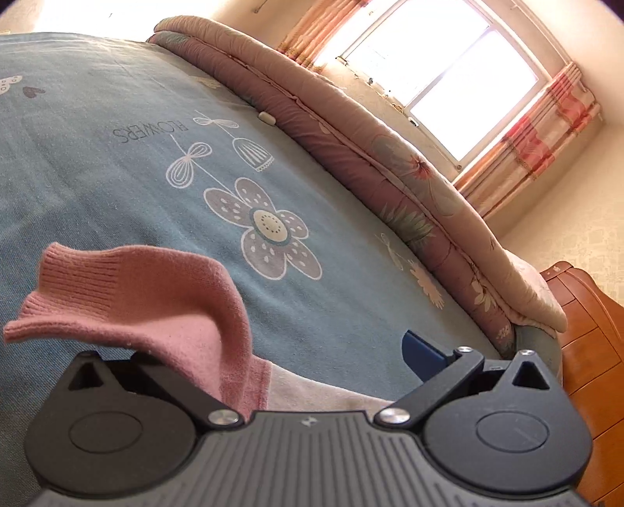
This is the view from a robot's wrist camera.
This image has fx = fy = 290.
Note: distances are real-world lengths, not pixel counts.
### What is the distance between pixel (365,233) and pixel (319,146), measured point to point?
roughly 29.4 cm

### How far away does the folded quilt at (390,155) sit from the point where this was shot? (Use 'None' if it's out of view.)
Roughly 72.6 cm from the viewpoint.

